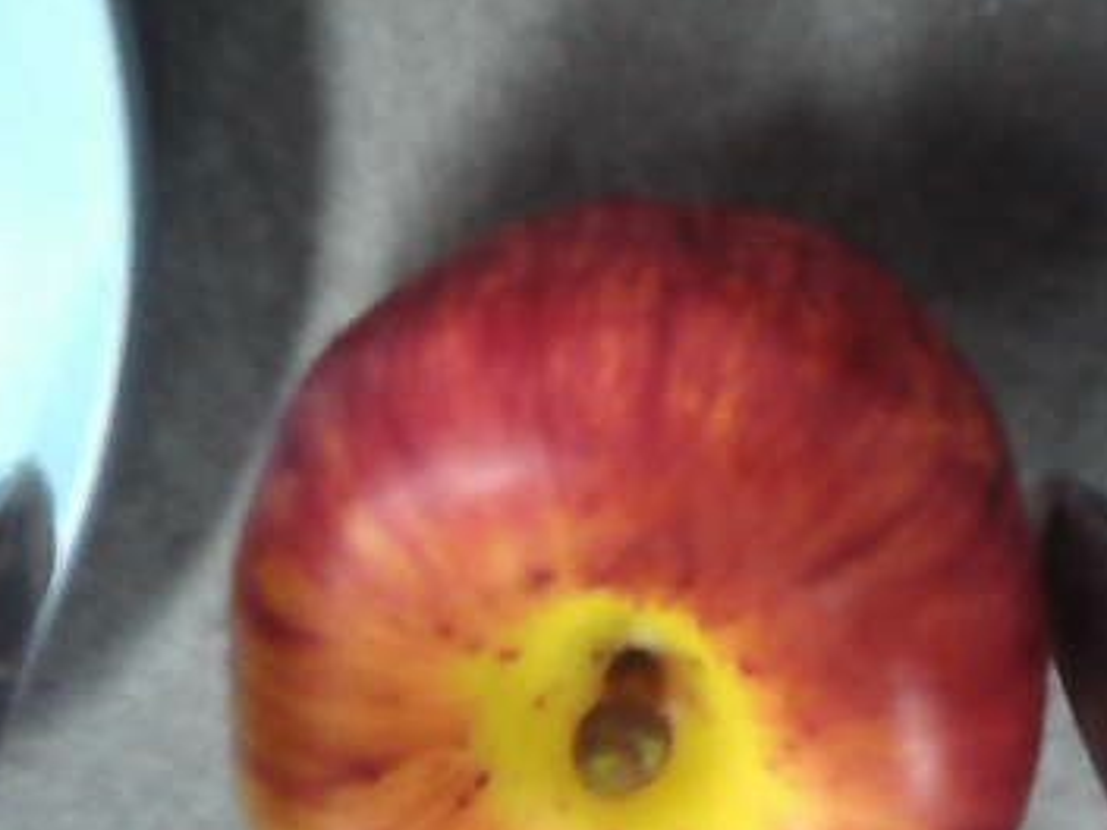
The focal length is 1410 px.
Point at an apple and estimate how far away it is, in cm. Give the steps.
Location: (633, 586)
Edges: (234, 594), (1039, 601)
Size in the image = sqrt((1039 - 234)^2 + (601 - 594)^2) = 805 px
Actual size ≈ 6.2 cm
Distance from the camera = focal length * actual size / size in the image = 1410 * 6.2 / 805 = 10.9 cm
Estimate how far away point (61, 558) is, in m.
0.154
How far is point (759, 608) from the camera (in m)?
0.101
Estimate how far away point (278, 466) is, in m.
0.115
